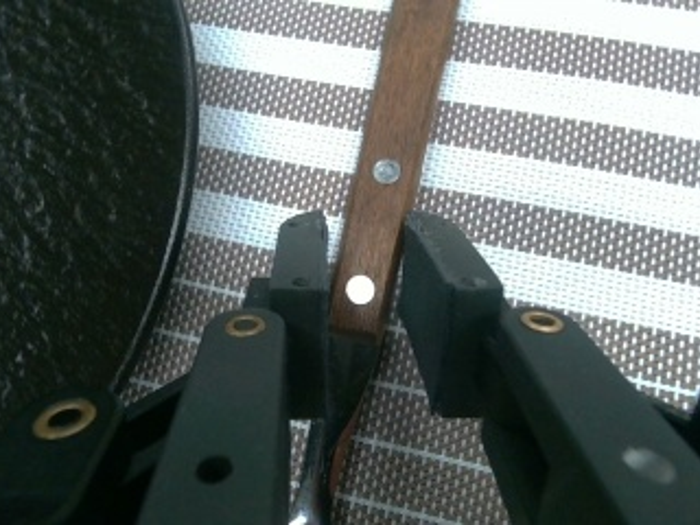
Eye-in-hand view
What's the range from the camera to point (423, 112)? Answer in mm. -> 102 mm.
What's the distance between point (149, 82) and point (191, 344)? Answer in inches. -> 2.4 in.
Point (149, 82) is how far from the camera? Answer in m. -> 0.101 m.
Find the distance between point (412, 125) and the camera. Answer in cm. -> 10.2 cm.
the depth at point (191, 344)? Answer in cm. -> 11.2 cm.
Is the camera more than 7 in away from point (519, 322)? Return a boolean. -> False
